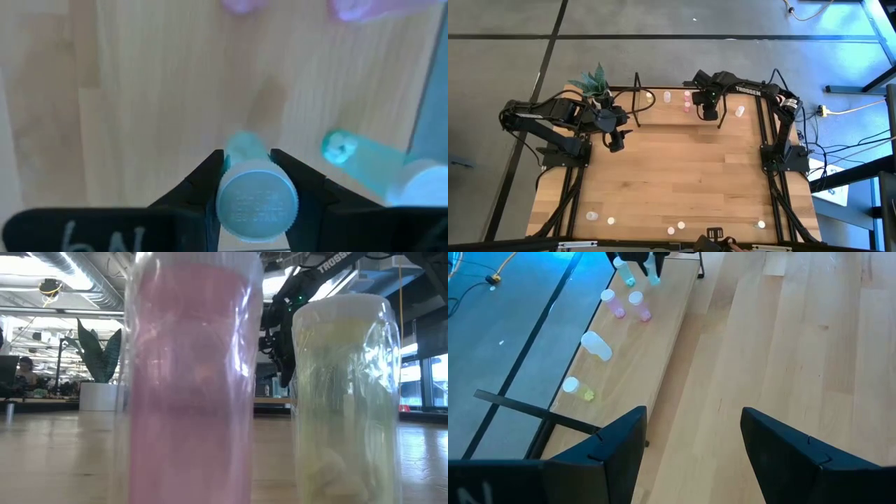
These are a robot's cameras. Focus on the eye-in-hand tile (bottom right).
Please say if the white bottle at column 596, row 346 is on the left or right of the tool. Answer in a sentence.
For alignment with the white bottle at column 596, row 346, the direction of travel is left.
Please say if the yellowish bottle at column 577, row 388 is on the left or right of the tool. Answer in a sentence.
For alignment with the yellowish bottle at column 577, row 388, the direction of travel is left.
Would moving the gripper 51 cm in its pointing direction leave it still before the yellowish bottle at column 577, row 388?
No
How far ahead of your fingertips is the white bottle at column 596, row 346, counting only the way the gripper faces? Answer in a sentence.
The forward offset of the white bottle at column 596, row 346 from the gripper's fingertips along the gripper's axis is 30.2 cm.
